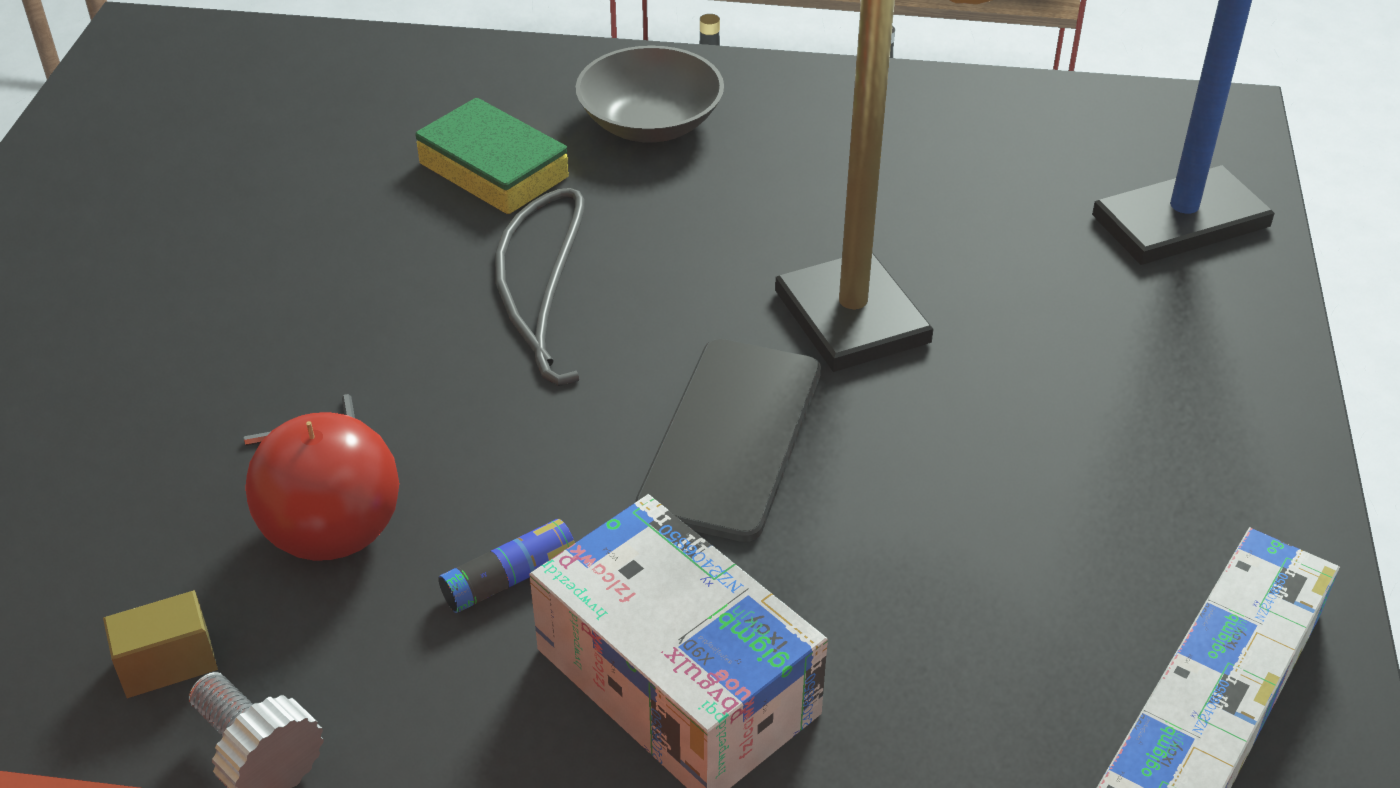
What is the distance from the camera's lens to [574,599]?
791 mm

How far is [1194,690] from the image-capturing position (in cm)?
77.8

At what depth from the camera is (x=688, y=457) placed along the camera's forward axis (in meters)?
0.930

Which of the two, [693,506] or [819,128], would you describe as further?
[819,128]

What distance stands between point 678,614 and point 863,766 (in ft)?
0.374

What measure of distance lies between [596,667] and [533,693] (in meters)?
0.046

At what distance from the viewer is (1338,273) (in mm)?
2404

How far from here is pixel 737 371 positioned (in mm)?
980

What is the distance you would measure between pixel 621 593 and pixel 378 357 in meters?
0.283

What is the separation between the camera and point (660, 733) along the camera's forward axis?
0.777 meters

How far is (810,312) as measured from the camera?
100.7cm

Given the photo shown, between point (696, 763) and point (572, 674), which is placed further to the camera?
point (572, 674)

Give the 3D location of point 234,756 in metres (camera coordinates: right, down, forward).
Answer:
(-0.208, 0.162, 0.752)

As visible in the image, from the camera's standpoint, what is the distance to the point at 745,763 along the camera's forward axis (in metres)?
0.783

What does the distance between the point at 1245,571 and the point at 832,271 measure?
32.2cm

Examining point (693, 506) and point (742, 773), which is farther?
point (693, 506)

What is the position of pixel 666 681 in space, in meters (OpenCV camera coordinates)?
(-0.015, 0.129, 0.757)
